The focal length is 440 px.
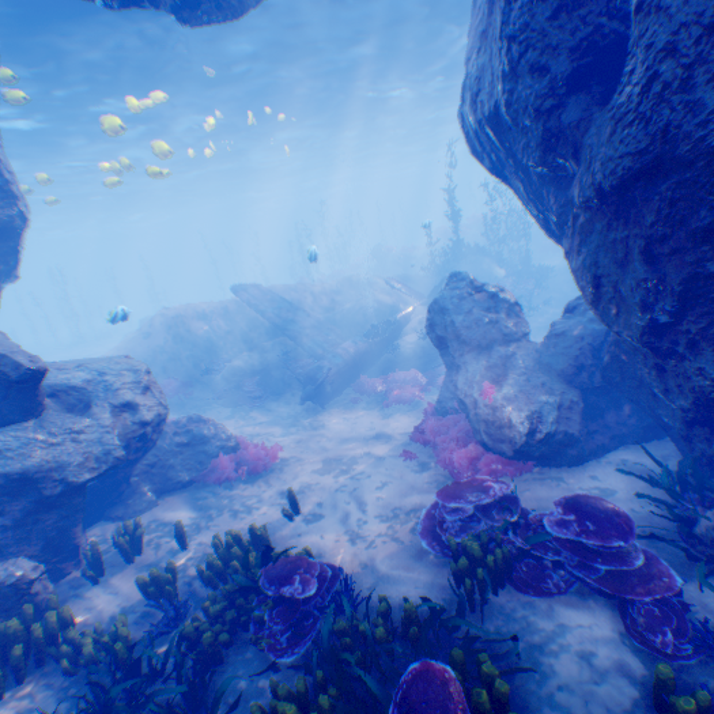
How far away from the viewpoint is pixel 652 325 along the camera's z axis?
227 inches

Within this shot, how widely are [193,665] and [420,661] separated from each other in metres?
3.44

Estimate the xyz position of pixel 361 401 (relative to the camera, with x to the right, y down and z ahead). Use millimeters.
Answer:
(188, 1695, 15933)

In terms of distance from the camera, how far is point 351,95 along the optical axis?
27152 mm

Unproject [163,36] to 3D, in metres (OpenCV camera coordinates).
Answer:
(-6.73, -11.22, 16.28)

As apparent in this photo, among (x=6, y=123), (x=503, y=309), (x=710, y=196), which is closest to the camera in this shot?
(x=710, y=196)

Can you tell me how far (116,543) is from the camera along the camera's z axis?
859 cm

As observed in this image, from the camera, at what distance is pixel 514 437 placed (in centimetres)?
788

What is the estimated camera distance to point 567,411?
8152mm

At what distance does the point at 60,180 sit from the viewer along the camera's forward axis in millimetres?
33097

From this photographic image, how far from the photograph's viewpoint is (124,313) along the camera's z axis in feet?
47.4

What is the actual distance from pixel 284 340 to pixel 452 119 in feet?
99.2

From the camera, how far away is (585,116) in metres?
5.80

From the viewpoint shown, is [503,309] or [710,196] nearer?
[710,196]

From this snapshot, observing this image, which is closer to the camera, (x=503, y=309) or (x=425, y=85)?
(x=503, y=309)

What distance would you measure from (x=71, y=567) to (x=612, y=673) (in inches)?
345

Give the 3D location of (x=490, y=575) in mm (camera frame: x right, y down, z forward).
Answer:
(1795, 2945, 5601)

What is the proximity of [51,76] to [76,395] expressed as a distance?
15.5 meters

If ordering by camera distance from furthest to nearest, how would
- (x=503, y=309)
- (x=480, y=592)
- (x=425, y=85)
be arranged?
(x=425, y=85)
(x=503, y=309)
(x=480, y=592)

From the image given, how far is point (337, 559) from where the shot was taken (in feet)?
23.5

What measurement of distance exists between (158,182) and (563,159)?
42121mm

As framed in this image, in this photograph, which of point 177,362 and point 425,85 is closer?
point 177,362

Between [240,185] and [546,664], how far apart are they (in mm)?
54520
